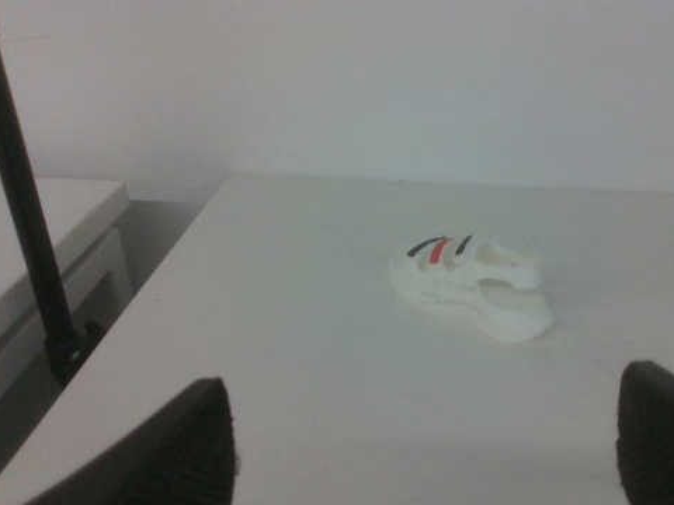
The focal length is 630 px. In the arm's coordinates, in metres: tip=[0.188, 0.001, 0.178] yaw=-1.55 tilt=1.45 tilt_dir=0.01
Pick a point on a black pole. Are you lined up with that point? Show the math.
Black pole: pixel (24, 198)
Spot straight below the gripper: below the image
Gap right in the image ≈ -0.238 m
Gap up in the image ≈ 0.278 m
Image right, in the arm's axes = (cos(yaw), sin(yaw)) = (cos(-1.55), sin(-1.55)) = (0.021, -1.000)
Image up, in the arm's axes = (-sin(yaw), cos(yaw)) = (1.000, 0.021)
Move = gap right × image right + gap up × image up = -0.238 × (0.021, -1.000) + 0.278 × (1.000, 0.021) = (0.273, 0.244) m
New position = tip + move = (0.188, 0.001) + (0.273, 0.244) = (0.461, 0.245) m
Distance to move = √(0.273² + 0.244²) = 0.366 m
Lined up (within 0.02 m)? 0.366 ≥ 0.02, so no
